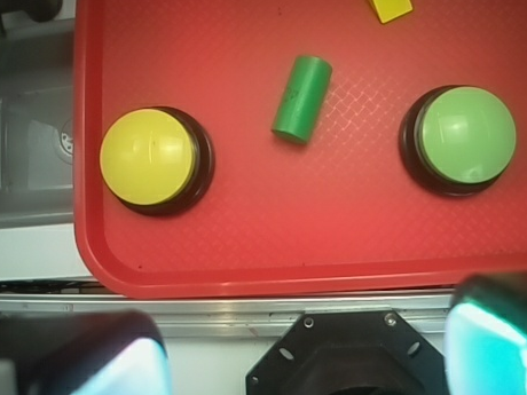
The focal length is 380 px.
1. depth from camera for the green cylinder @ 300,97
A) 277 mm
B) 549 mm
A
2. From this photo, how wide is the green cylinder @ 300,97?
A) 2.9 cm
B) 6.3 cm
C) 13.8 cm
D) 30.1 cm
A
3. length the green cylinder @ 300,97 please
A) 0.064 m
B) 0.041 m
A
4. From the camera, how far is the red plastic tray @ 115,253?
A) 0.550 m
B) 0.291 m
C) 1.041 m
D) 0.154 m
B
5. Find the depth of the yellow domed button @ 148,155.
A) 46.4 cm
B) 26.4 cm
B
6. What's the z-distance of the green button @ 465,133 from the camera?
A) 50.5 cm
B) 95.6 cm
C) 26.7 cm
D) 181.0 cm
C
